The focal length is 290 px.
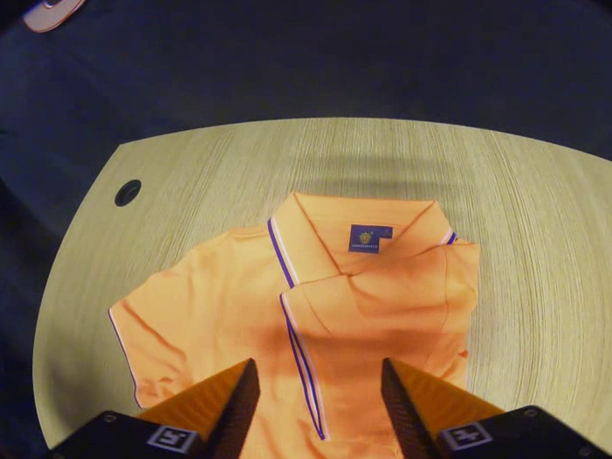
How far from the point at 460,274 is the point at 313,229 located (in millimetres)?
145

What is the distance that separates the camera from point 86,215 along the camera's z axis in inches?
14.95

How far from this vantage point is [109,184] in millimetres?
406

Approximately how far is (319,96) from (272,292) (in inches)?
11.03

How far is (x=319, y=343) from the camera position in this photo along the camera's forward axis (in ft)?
0.69

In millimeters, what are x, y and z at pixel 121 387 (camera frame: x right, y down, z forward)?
(-212, 196, 216)

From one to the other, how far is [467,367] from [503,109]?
0.35 meters

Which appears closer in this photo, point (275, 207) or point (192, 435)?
point (192, 435)

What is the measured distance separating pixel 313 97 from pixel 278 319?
0.31m

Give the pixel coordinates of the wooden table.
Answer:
(565,295)

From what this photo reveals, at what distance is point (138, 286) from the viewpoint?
0.857 ft

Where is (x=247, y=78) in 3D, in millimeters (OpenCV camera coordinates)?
(-75, -221, 309)

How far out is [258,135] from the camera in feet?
1.24

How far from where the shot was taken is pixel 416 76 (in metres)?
0.27

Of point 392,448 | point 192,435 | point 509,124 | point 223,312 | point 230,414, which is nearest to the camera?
point 192,435

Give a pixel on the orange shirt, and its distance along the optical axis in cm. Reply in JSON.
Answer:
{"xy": [224, 339], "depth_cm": 22.9}

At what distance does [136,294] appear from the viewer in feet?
0.85

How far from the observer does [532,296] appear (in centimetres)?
19.7

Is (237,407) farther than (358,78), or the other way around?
(358,78)
